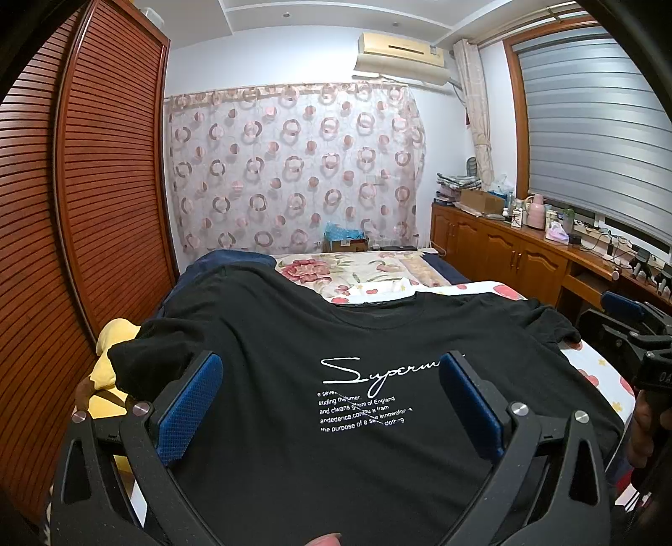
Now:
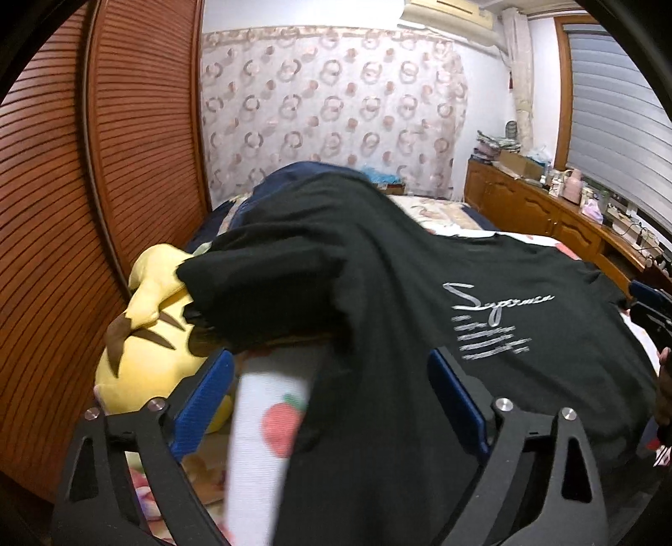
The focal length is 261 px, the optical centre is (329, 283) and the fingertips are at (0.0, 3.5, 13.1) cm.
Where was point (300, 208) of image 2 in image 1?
[191, 304]
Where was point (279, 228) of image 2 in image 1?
[169, 324]
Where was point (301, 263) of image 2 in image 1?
[172, 355]
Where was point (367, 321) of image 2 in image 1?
[213, 412]
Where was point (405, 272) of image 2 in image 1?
[270, 357]
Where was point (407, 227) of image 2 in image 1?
[292, 309]
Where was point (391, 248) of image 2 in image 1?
[259, 335]
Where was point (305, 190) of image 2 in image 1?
[202, 285]
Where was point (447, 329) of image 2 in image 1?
[309, 405]
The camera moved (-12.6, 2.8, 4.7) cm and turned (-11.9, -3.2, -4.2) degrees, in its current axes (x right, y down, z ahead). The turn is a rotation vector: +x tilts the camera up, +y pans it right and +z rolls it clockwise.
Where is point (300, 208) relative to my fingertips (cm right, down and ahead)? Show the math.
Match in image 1: (191, 304)
Lens distortion: too large to triangulate
Depth ≈ 24.8 cm
Right of the camera ≈ -2.8 cm
Down from the camera ≈ -7.5 cm
From the fingertips = (right, down, depth) - fingertips = (-2.8, -7.5, 24.8) - (0.0, 3.5, 13.1) = (-2.8, -11.0, 11.7) cm
Between the fingers? no
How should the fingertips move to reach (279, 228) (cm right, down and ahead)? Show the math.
Match in image 1: (169, 324)
Lens distortion: too large to triangulate
Depth ≈ 22.4 cm
Right of the camera ≈ -4.4 cm
Down from the camera ≈ -4.9 cm
From the fingertips = (right, down, depth) - fingertips = (-4.4, -4.9, 22.4) - (0.0, 3.5, 13.1) = (-4.4, -8.4, 9.3) cm
Between the fingers? no
